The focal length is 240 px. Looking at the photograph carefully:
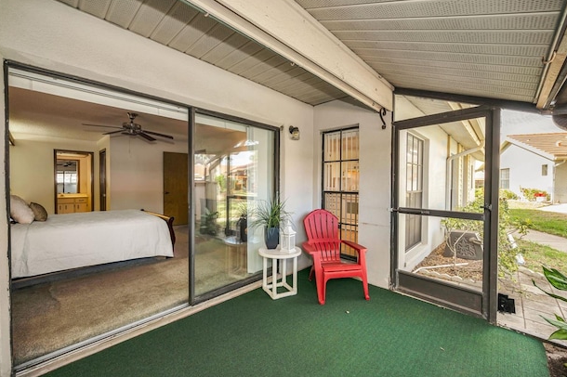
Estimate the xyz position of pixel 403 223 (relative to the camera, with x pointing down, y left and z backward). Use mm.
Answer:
(446, -1535, -3088)

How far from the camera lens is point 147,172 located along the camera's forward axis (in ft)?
21.9

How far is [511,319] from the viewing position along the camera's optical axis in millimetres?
2337

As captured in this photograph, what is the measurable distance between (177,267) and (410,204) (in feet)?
11.5

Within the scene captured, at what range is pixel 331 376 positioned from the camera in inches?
65.0

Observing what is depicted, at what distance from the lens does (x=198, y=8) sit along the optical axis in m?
1.25

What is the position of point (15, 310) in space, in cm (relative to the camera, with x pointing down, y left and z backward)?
(124, 273, -246)

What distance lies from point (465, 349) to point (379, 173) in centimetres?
196

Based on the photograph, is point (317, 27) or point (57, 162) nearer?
point (317, 27)

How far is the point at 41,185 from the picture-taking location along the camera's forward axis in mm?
6152

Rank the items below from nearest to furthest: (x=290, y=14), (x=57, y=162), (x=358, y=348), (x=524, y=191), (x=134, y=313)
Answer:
(x=290, y=14)
(x=358, y=348)
(x=134, y=313)
(x=524, y=191)
(x=57, y=162)

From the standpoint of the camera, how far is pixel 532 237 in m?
2.84

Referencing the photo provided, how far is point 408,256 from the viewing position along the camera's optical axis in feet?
10.2

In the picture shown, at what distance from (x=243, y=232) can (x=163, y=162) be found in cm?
488

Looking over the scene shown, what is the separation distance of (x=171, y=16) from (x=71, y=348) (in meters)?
2.72

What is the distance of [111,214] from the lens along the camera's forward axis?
4.05 m

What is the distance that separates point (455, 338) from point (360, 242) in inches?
57.0

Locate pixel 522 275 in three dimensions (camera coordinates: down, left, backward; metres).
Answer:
(1.13, -3.12, -3.15)

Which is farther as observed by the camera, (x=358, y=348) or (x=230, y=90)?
(x=230, y=90)

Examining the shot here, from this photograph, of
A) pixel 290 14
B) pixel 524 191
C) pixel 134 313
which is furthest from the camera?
pixel 524 191

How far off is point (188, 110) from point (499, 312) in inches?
150

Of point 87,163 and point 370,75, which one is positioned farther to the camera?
point 87,163

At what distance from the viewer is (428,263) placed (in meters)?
3.04
